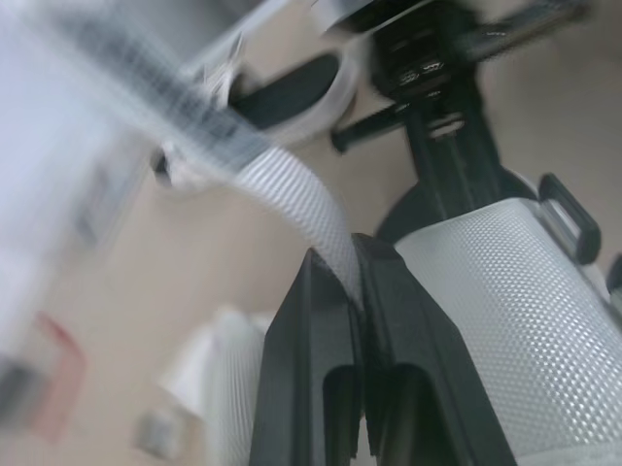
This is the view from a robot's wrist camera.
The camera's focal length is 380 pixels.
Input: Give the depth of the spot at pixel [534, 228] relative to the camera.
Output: Roughly 12.9 centimeters.
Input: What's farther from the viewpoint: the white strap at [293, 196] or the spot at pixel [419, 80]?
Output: It's the spot at pixel [419, 80].
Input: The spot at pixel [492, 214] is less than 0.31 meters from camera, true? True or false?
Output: True
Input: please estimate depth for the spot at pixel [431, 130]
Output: Estimated at 16.6 centimeters.
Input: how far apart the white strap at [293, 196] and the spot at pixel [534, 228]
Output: Roughly 10.1 centimeters.
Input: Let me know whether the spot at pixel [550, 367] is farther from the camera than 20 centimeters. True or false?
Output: False
